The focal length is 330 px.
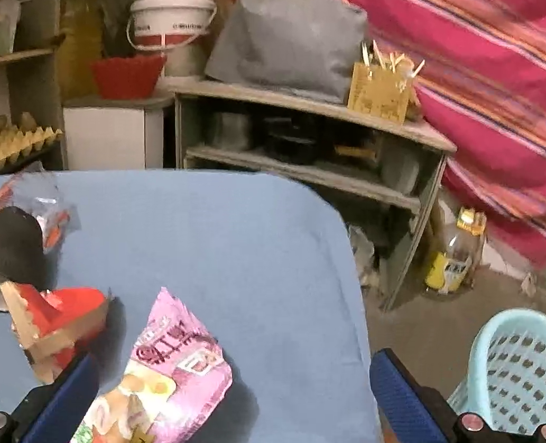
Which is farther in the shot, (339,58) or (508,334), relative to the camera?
(339,58)

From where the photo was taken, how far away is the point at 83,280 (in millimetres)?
223

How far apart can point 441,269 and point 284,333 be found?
3.225 feet

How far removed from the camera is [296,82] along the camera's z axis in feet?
2.775

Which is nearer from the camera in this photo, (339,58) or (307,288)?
(307,288)

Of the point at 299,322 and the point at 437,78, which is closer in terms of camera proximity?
the point at 299,322

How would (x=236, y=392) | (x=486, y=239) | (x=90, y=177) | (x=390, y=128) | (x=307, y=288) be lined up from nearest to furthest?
(x=236, y=392)
(x=307, y=288)
(x=90, y=177)
(x=390, y=128)
(x=486, y=239)

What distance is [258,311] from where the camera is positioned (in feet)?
0.731

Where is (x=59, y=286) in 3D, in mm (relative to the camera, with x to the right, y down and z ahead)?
(-165, 47, 211)

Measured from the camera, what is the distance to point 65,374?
0.241ft

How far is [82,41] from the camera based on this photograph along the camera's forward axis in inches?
32.45

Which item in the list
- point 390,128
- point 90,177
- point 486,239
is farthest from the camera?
point 486,239

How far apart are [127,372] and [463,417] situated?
0.132m

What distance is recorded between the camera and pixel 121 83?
0.782 meters

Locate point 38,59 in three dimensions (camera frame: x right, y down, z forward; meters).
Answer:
(-0.664, -0.519, 0.699)

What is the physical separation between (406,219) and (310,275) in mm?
773

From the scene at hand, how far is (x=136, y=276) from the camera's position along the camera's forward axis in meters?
0.236

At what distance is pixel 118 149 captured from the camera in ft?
2.740

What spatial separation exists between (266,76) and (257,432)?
909 millimetres

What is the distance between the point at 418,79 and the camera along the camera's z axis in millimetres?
992

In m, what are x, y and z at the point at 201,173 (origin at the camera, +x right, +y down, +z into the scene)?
(-0.090, -0.063, 0.409)

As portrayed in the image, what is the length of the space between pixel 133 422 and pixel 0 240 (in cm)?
17.9

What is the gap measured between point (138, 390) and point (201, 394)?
0.028 metres
